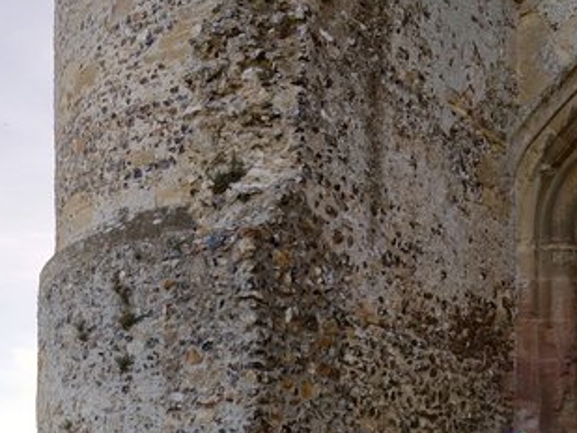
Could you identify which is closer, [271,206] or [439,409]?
[271,206]

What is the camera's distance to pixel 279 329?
312 inches

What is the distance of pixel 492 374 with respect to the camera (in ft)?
34.6

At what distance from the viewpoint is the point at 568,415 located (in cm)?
1071

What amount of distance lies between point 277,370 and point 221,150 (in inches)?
72.6

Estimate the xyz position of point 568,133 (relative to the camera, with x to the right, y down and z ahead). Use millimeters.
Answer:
(2761, -826, 10900)

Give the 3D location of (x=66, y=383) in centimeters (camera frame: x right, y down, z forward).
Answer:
(-202, 151, 985)

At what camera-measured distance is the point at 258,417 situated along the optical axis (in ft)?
25.2

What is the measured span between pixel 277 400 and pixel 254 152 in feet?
6.32

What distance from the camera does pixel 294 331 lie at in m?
8.07

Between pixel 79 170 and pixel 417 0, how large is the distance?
3.55m

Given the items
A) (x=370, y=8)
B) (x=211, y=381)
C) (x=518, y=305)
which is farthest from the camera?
(x=518, y=305)

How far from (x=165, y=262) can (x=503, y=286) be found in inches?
144

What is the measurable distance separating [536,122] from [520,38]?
36.8 inches

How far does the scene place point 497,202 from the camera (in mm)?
10934

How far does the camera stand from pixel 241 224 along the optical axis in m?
8.07

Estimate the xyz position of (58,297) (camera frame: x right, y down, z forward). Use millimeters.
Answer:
(-2164, 761, 10189)

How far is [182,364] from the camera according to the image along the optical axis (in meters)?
8.24

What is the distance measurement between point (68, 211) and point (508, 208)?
173 inches

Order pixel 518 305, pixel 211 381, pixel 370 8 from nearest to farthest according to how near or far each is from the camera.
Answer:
pixel 211 381 < pixel 370 8 < pixel 518 305

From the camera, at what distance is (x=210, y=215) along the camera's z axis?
8.41 m

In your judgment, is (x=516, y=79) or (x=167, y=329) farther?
(x=516, y=79)
